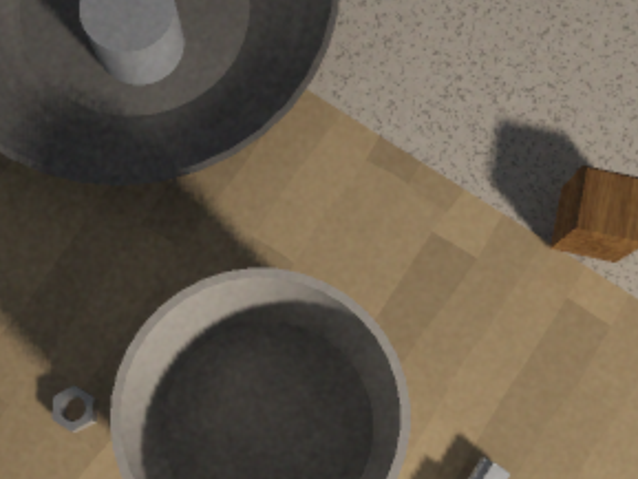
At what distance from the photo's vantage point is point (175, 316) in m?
0.25

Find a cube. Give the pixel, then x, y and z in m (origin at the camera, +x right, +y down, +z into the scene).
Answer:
[601, 215], at (0.110, -0.008, 0.313)

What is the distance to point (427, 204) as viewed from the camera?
1.120 feet

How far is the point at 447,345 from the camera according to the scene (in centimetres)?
32.5

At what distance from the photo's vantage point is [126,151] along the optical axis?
1.076ft

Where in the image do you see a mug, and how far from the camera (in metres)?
(263, 424), 0.309 metres

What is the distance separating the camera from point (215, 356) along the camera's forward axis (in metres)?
0.32

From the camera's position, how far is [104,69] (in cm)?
34.9

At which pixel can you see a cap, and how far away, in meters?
[133, 23], 0.325 meters

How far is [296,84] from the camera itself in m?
0.33

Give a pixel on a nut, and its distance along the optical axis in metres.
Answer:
(65,400), 0.307 metres

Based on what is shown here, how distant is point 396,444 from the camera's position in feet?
0.77
